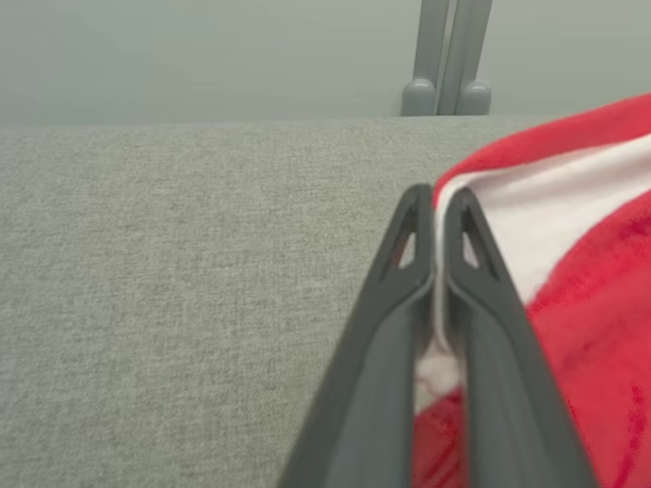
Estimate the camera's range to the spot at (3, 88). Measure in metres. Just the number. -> 0.568
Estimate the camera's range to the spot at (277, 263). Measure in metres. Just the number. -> 0.208
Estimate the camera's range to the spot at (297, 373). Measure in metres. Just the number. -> 0.175
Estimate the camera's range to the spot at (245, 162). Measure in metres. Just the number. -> 0.261
